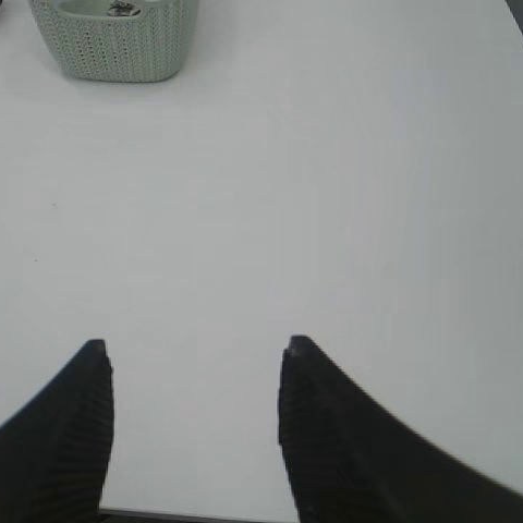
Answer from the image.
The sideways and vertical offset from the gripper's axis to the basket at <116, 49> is 2.5 inches left and 1.2 inches up.
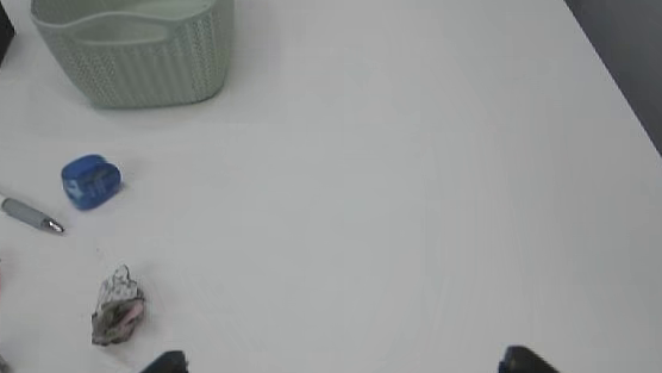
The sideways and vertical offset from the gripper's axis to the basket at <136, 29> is 5.9 inches left and 1.4 inches up.
